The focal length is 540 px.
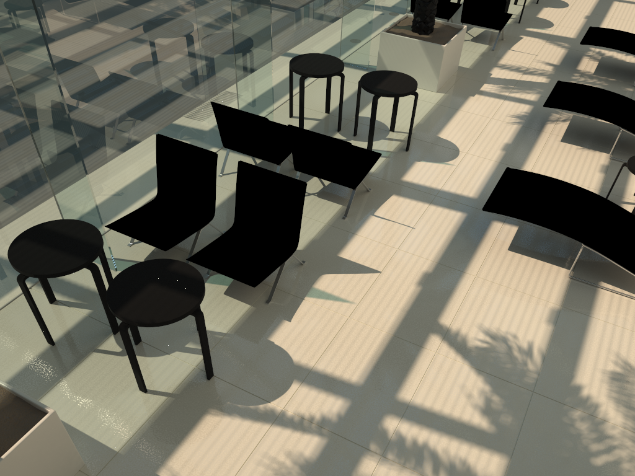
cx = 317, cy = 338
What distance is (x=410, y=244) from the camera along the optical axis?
5551 millimetres

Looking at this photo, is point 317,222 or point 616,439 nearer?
point 616,439

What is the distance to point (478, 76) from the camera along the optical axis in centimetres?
852

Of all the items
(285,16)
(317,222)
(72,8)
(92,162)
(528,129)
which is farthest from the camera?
(528,129)

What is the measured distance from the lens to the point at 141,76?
5.14 m

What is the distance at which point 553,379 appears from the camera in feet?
14.5

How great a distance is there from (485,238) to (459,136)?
2.21m

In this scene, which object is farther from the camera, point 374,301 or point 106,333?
point 374,301

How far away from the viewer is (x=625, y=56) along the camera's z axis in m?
9.35

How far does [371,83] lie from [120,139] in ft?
9.76

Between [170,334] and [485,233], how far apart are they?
3400mm

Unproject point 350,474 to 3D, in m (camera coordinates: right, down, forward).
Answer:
(0.23, 0.95, 3.76)

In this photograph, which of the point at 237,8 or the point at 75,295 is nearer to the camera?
the point at 75,295

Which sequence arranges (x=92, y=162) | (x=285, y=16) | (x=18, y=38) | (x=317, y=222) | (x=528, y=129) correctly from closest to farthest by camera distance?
1. (x=18, y=38)
2. (x=92, y=162)
3. (x=317, y=222)
4. (x=285, y=16)
5. (x=528, y=129)

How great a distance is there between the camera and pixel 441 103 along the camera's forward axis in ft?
25.7

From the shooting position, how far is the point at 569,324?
15.9 ft

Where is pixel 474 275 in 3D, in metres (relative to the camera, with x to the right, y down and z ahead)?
(1.53, -0.61, 5.26)

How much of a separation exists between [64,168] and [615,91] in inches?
318

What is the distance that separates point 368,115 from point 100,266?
434 centimetres

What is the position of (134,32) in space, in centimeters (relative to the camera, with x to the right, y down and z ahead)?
(-165, -276, 487)

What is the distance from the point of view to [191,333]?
4607mm

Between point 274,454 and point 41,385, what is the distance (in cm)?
191

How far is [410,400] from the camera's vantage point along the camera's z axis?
4222 millimetres
